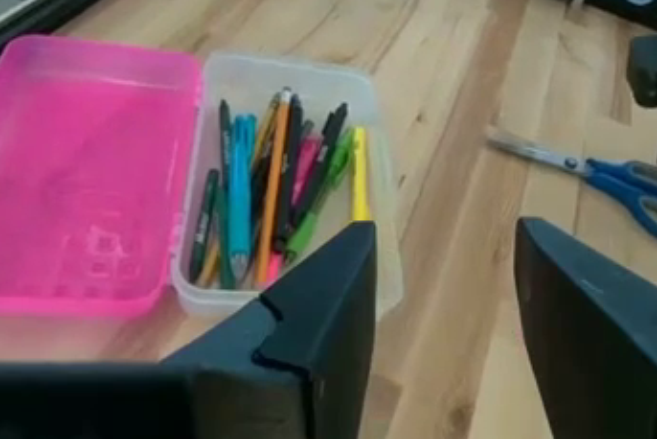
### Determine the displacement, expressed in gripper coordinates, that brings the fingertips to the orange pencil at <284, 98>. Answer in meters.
The gripper should go 0.095 meters to the left, 0.077 meters down and 0.366 meters forward.

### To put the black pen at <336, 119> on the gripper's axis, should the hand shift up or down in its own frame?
In gripper coordinates, pointing straight at the black pen at <336, 119> requires the gripper to move down.

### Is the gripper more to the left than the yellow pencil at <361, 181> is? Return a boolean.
false

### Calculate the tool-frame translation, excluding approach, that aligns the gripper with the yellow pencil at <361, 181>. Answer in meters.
The alignment correction needed for the yellow pencil at <361, 181> in the gripper frame is 0.034 meters to the left and 0.124 meters down.

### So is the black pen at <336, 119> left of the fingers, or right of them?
Left, that's it.

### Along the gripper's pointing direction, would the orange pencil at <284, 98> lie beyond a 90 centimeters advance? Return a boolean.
false

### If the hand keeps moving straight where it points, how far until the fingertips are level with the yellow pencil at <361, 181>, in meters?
That'd be 0.315 meters.

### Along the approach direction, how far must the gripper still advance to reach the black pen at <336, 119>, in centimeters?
About 36.8 centimeters.

